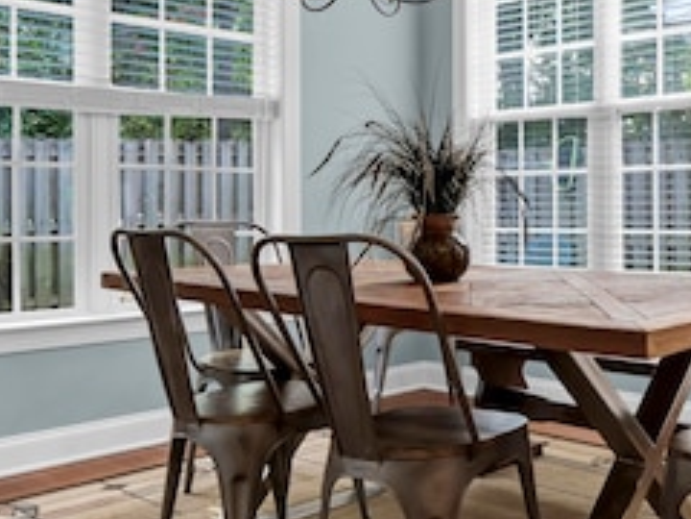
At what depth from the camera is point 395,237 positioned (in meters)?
5.12

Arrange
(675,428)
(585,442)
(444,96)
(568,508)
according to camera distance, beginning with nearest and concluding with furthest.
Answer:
(675,428) → (568,508) → (585,442) → (444,96)

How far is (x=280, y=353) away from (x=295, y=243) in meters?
1.00

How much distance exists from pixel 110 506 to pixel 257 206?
1.64 metres

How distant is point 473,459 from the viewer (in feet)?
6.80

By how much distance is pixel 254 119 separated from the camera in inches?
180

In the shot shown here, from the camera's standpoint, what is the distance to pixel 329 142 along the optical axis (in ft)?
15.8

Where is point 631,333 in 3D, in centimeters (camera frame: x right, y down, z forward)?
(51, 13, 165)

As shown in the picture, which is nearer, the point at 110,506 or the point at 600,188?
the point at 110,506

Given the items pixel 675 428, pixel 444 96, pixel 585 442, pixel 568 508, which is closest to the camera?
pixel 675 428

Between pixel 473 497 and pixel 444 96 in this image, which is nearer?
pixel 473 497

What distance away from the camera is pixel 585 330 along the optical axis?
1.73 meters

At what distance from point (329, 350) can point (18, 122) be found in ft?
7.64

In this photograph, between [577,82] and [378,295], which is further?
[577,82]

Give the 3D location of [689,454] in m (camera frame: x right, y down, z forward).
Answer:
(0.73, 0.42, 1.94)

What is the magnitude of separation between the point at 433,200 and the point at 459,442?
0.83m

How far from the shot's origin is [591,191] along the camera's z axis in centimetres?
439

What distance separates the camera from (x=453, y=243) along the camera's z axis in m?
2.74

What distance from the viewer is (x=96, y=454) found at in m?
4.15

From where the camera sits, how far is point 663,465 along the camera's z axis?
84.3 inches

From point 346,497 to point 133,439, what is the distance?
1.22 m

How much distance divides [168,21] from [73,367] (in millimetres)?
1481

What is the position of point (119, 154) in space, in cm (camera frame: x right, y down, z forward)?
(-89, -44, 420)
